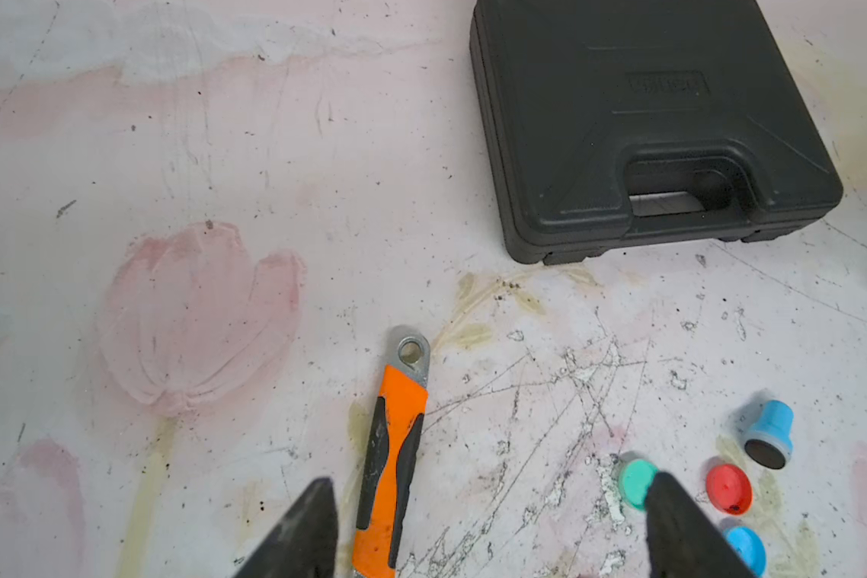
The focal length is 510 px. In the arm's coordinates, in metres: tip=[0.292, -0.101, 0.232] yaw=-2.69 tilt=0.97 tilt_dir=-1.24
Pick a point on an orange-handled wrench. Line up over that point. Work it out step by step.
Orange-handled wrench: at (388, 483)
Spot straight below the gripper: (425, 507)
Gap right in the picture ≈ -0.020 m
Gap up in the picture ≈ 0.011 m
Picture right, in the arm's axes = (cos(yaw), sin(yaw)) = (cos(-2.69), sin(-2.69)) = (-0.900, -0.436)
Picture up, in the arm's axes = (-sin(yaw), cos(yaw)) = (0.436, -0.900)
Move = gap right * picture right + gap up * picture up = -0.020 * (-0.900, -0.436) + 0.011 * (0.436, -0.900) = (0.023, -0.001) m
Goal = tip + move = (0.292, -0.101) + (0.023, -0.001) = (0.315, -0.102) m
Length of the move = sqrt(0.023^2 + (-0.001)^2) = 0.023 m
Lined up before the move (within 0.02 m)? 0.023 >= 0.02, so no
